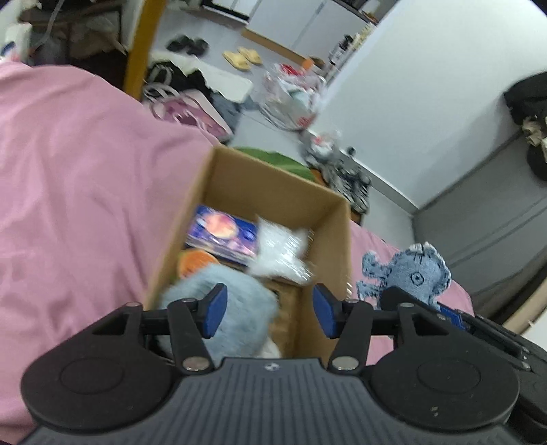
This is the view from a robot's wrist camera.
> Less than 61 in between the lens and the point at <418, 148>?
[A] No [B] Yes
[B]
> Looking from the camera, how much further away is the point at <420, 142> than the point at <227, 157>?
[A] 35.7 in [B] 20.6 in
[A]
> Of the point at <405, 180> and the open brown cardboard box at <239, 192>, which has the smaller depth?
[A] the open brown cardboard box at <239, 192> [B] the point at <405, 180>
[A]
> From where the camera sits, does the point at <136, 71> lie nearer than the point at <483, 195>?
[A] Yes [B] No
[A]
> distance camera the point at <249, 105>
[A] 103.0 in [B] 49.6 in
[B]
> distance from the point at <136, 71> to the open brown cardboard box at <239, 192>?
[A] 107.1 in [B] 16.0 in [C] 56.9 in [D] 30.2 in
[D]
